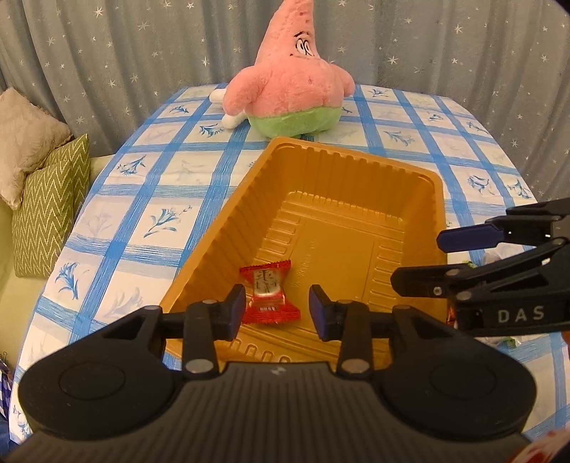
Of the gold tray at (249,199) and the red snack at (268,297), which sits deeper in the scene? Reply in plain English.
Depth comparison of the gold tray at (249,199) and the red snack at (268,297): the farther is the gold tray.
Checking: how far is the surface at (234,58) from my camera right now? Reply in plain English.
The distance from the camera to the surface at (234,58) is 616 millimeters.
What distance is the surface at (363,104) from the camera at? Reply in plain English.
The camera is separated from the surface at (363,104) by 523 millimeters.
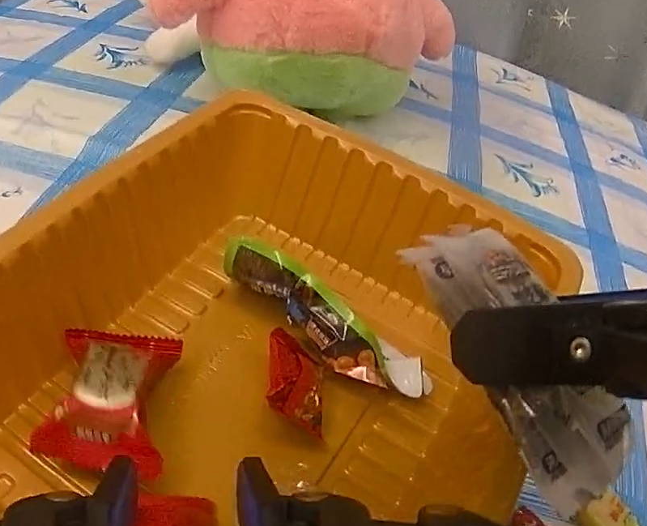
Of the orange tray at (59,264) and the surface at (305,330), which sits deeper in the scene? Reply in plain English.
Depth comparison of the orange tray at (59,264) and the surface at (305,330): the farther is the surface at (305,330).
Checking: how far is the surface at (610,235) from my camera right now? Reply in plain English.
The distance from the camera to the surface at (610,235) is 442 millimeters.
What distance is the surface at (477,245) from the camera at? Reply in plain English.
The camera is separated from the surface at (477,245) by 171 millimeters.
